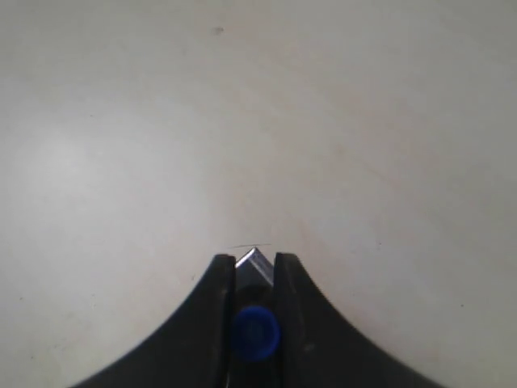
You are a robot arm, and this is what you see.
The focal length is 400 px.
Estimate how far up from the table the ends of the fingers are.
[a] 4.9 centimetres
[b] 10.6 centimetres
b
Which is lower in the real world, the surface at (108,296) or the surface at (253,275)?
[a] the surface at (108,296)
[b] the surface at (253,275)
a
